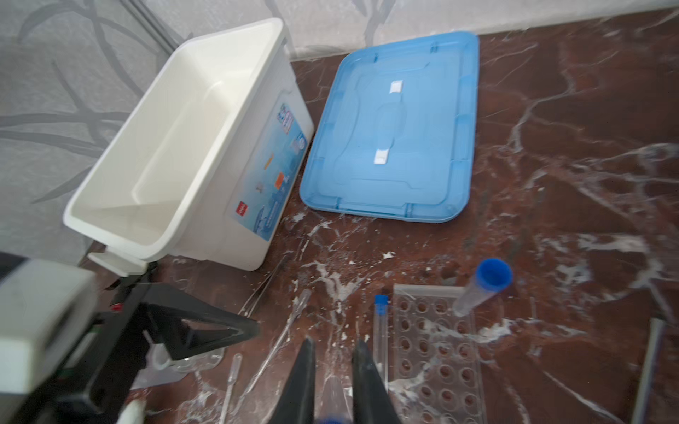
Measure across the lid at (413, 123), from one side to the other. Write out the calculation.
Actual size ≈ 25.2 cm
Edge pixels: (322, 116), (474, 129)
Size in pixels = √((474 - 322)² + (129 - 116)²) = 153 px
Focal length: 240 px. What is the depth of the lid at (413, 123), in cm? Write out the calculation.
Depth = focal length · actual size / size in pixels = 240 · 25.2 / 153 = 39.5 cm
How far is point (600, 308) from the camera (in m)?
0.23
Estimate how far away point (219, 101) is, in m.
0.46
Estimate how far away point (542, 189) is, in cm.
28.6
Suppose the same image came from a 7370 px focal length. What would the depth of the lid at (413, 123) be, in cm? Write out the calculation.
Depth = focal length · actual size / size in pixels = 7370 · 25.2 / 153 = 1213.9 cm
